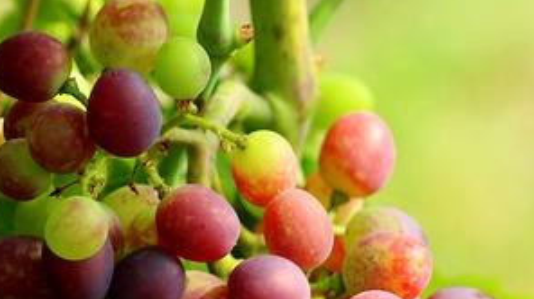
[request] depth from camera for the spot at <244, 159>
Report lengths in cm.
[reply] Estimated at 53.8 cm.
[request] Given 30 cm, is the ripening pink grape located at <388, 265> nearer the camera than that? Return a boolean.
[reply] false
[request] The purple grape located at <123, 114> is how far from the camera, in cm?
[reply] I'd estimate 50.3 cm.
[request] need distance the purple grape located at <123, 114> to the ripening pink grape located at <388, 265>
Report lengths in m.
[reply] It's about 0.073 m.
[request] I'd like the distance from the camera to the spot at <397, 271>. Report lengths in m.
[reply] 0.537 m or so.
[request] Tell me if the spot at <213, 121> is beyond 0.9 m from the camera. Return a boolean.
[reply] false
